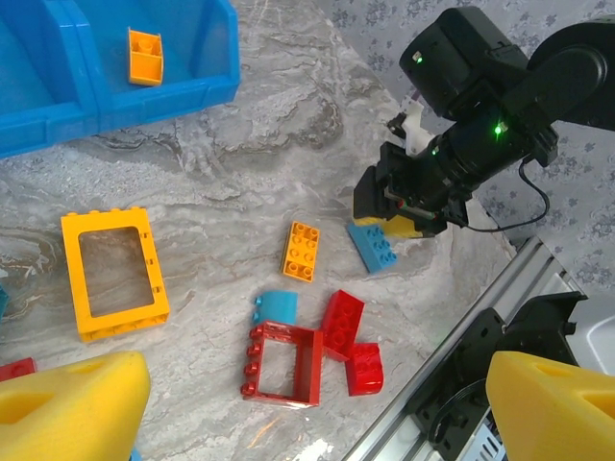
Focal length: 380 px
1. Which is positioned farther from the gripper's fingertips, the light blue brick near x=370, y=240 or the small red four-stud plastic brick near x=363, y=367?
the light blue brick
2. Along the image's horizontal axis, which side of the studded orange block near x=302, y=242 do the jaws fall on?
right
3. Moving the studded orange block near x=302, y=242 toward the small red four-stud plastic brick near x=363, y=367: up or down, as seen in the picture?
down
